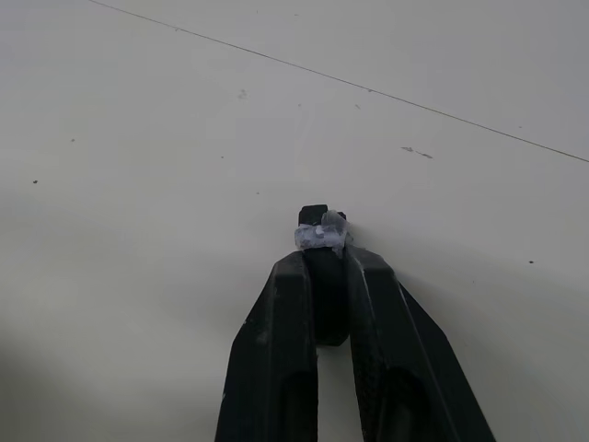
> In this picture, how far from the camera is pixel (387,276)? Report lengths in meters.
Roughly 0.075 meters.
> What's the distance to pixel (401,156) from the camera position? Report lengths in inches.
5.3 inches, roughly.
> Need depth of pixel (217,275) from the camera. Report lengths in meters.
Roughly 0.111 meters.
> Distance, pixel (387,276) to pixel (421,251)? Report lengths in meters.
It's about 0.044 meters.
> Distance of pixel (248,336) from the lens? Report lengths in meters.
Roughly 0.067 meters from the viewpoint.
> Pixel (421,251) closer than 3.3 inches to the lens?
No
